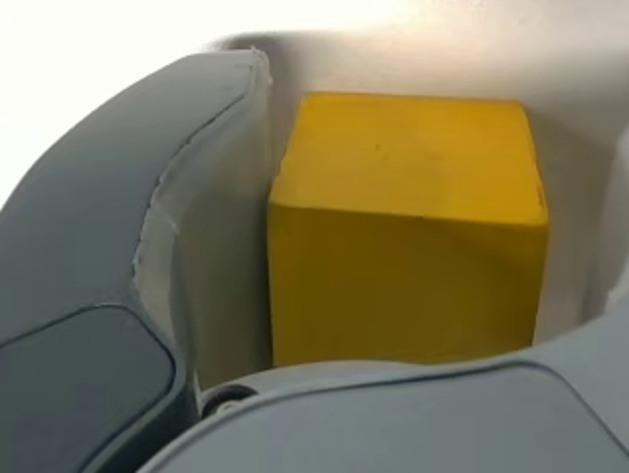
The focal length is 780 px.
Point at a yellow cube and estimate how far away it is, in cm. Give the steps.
Location: (408, 230)
Edges: (268, 229), (548, 229)
Apparent size = 548 - 268 = 280 px
Physical size ≈ 4.0 cm
Depth = focal length * physical size / apparent size = 780 * 4.0 / 280 = 11.1 cm
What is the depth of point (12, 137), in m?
0.169
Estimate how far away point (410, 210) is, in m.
0.112
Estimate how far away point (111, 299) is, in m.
0.075
